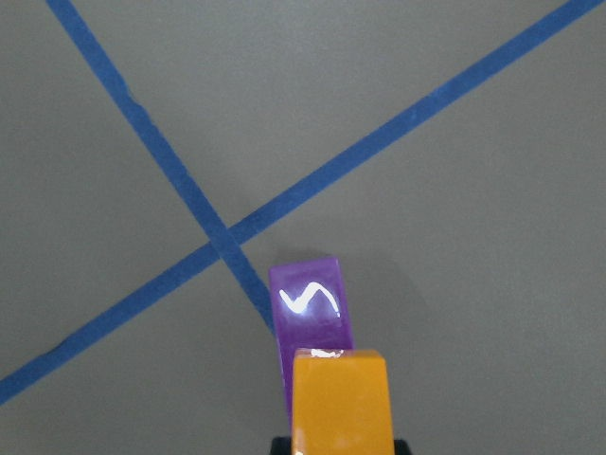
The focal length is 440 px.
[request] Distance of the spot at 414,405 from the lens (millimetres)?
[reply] I'd estimate 208mm.
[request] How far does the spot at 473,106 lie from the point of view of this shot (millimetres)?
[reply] The camera is 211mm from the spot at 473,106.
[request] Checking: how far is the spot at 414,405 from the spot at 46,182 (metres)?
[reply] Somewhere around 0.207m.
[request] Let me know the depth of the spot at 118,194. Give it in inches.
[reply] It's 8.4in away.
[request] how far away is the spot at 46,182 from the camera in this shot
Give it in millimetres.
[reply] About 213mm from the camera.
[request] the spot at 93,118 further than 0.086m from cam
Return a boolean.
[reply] true
